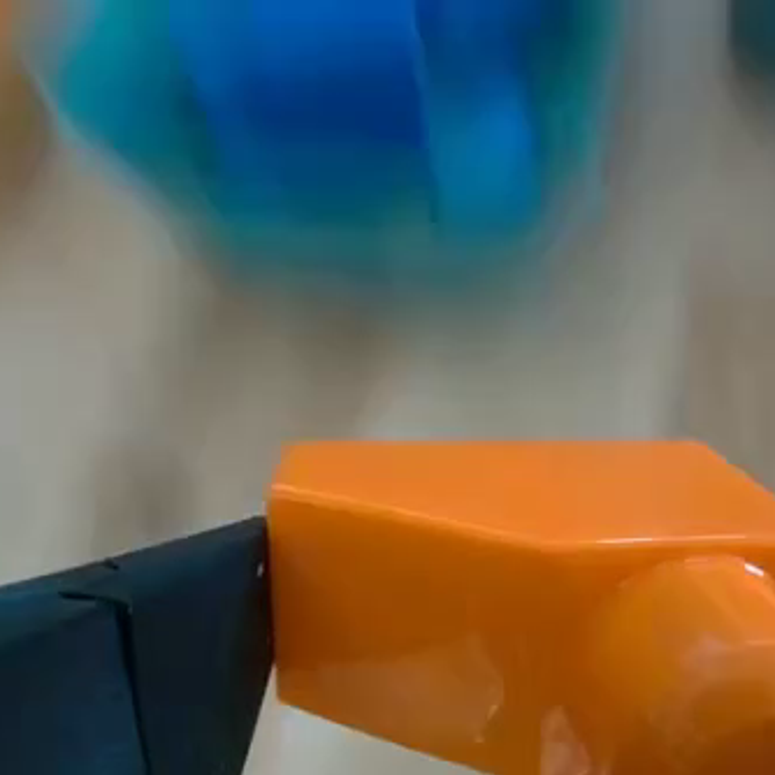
1. How far should you strafe to line up with the orange block at pixel x=551, y=606?
0.2 cm to the right, roughly.
2. Please tell me the depth of the orange block at pixel x=551, y=606 as seen from the camera.
8.0 cm.
